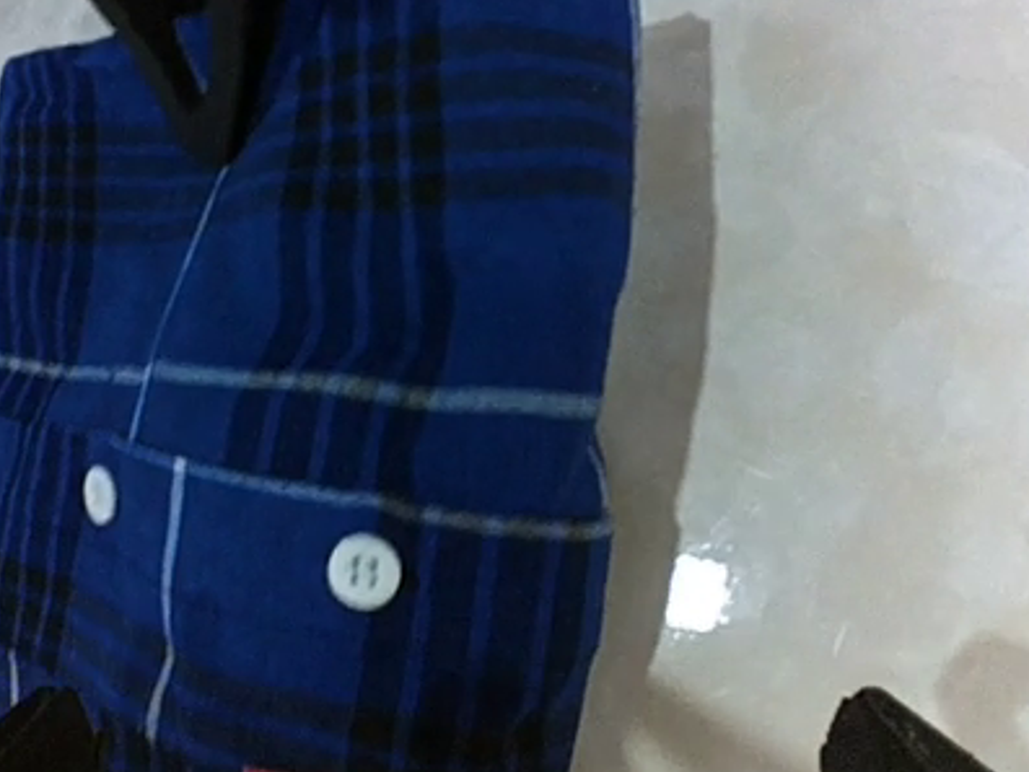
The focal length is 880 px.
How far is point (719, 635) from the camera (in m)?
0.157
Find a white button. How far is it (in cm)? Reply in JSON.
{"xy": [366, 571], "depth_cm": 14.5}
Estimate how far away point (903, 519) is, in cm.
14.6
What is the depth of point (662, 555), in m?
0.168
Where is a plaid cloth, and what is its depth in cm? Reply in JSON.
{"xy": [286, 353], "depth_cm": 16.7}
